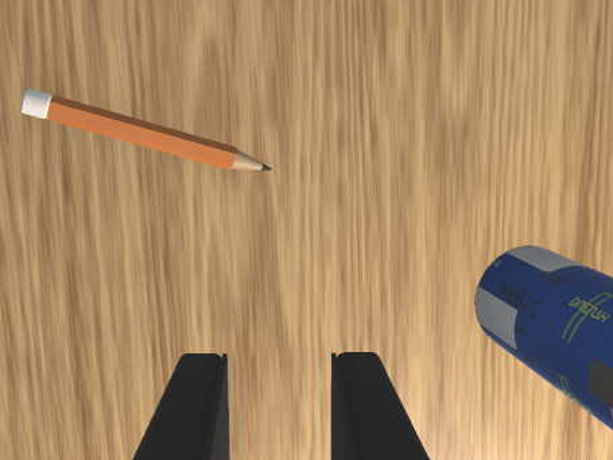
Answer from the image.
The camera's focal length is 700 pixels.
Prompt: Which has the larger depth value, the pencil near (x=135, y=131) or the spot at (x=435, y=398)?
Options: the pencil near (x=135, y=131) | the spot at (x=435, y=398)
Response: the spot at (x=435, y=398)

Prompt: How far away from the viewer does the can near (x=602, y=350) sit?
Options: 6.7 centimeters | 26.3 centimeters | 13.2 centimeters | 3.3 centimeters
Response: 26.3 centimeters

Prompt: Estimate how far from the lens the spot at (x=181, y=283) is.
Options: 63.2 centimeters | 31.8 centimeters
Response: 31.8 centimeters

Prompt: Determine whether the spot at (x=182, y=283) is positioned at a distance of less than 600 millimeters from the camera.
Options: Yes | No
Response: Yes

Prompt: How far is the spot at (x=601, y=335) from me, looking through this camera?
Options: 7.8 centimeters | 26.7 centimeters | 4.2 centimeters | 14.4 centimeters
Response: 26.7 centimeters

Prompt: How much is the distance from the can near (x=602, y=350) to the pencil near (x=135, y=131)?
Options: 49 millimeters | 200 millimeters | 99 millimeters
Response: 200 millimeters

